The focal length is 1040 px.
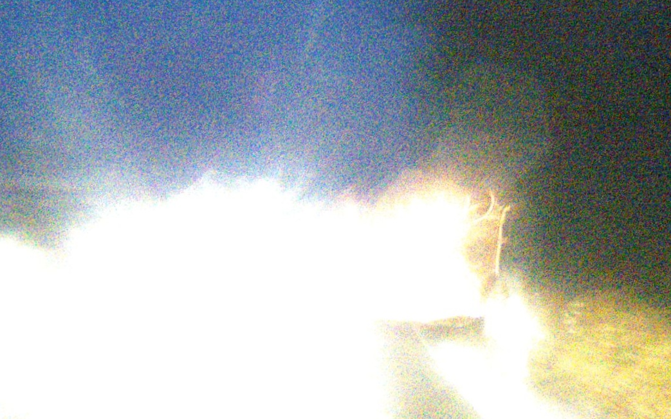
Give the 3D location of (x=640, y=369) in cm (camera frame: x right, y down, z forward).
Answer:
(332, 166, 1118)

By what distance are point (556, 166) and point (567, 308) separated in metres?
6.91

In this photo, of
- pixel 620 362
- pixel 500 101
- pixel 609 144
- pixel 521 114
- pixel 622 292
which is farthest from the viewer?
pixel 500 101

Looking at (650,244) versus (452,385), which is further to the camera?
(650,244)

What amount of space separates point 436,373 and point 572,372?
75.6 inches

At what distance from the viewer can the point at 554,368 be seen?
13.8 meters

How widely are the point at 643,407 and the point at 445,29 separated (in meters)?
18.6

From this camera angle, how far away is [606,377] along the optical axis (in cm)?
1169

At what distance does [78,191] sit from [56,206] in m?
0.46

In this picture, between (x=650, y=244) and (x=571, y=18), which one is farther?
(x=571, y=18)

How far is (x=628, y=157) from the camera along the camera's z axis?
697 inches

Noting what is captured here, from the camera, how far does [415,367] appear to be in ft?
51.9

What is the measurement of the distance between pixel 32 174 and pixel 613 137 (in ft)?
35.1

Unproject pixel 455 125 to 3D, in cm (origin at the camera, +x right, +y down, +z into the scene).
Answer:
(484, -322, 4209)

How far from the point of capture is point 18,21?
55.6ft

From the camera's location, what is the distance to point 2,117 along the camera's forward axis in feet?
55.6

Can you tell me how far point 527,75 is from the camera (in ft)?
76.6

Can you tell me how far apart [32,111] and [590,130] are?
10.5 metres

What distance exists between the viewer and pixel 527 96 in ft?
85.4

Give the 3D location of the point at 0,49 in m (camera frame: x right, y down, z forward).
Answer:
(-5.38, -2.44, 16.95)

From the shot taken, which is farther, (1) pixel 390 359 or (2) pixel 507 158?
(2) pixel 507 158

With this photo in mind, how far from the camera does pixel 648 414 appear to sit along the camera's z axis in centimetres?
947

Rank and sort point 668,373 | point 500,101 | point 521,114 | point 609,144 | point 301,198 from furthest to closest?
point 301,198
point 500,101
point 521,114
point 609,144
point 668,373
